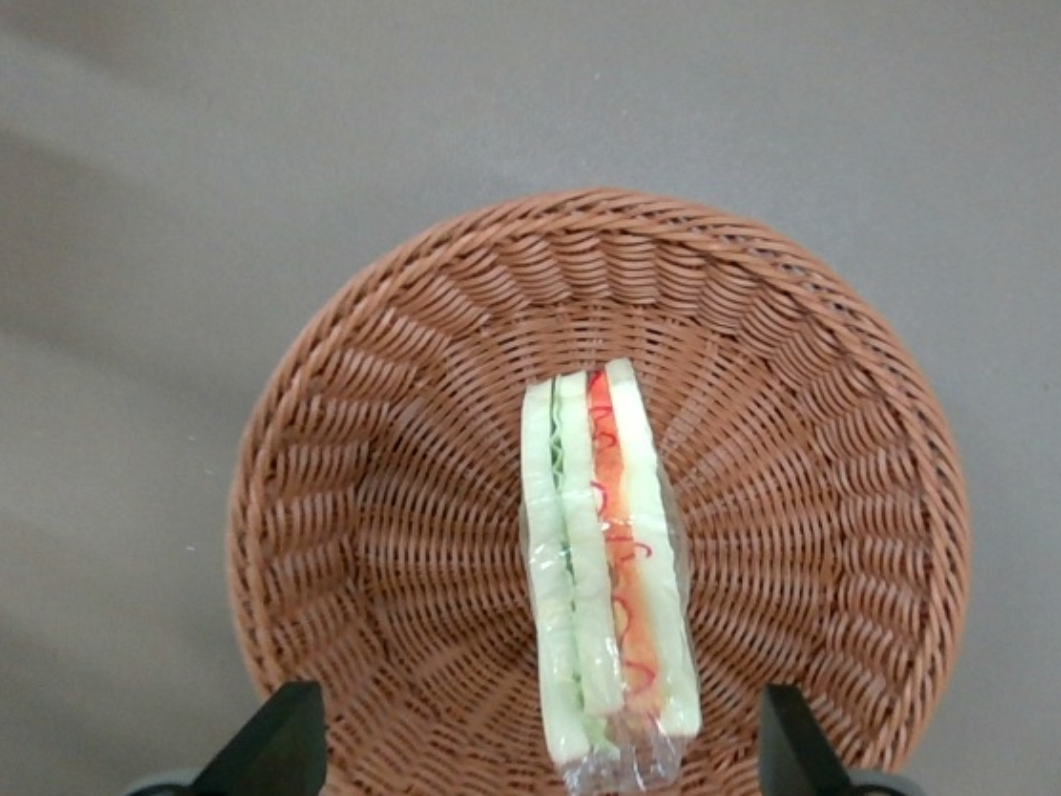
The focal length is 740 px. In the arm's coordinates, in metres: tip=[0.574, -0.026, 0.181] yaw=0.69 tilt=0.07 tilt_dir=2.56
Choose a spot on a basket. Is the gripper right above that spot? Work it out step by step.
Basket: pixel (798, 424)
Spot straight below the gripper: (568, 598)
Offset right in the picture ~ 0.096 m
Offset up in the picture ~ 0.050 m
Picture right, in the arm's axes = (cos(yaw), sin(yaw)) = (cos(0.69), sin(0.69)) = (0.771, 0.637)
Picture up, in the arm's axes = (-sin(yaw), cos(yaw)) = (-0.637, 0.771)
Move = offset right * picture right + offset up * picture up = 0.096 * (0.771, 0.637) + 0.050 * (-0.637, 0.771) = (0.042, 0.100) m
New position = tip + move = (0.574, -0.026) + (0.042, 0.100) = (0.616, 0.074) m
Length of the move = sqrt(0.042**2 + 0.100**2) = 0.108 m
Lined up (within 0.02 m)? 0.108 >= 0.02, so no
